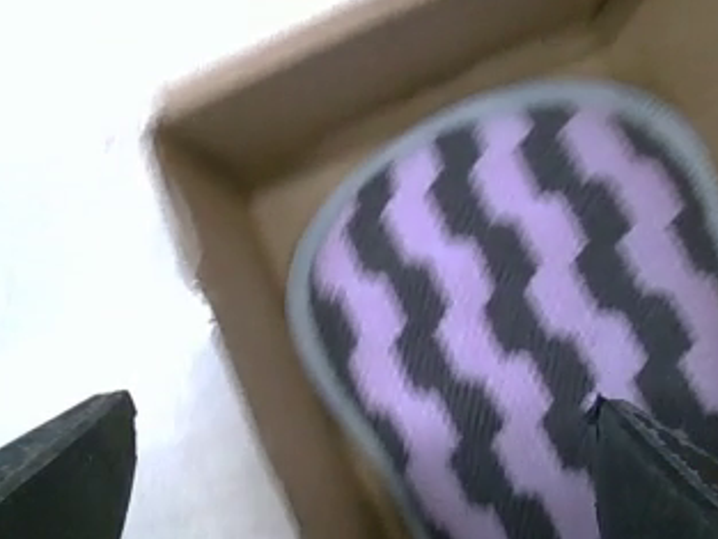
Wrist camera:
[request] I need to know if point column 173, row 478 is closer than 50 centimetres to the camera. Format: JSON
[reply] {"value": true}
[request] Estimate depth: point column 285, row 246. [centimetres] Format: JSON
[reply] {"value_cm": 19.7}
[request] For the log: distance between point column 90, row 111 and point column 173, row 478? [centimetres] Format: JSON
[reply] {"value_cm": 8.6}
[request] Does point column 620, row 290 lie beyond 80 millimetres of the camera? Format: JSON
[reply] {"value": true}
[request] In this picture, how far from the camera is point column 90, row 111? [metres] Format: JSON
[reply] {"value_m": 0.211}
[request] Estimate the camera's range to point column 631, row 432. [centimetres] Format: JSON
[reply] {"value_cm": 12.4}
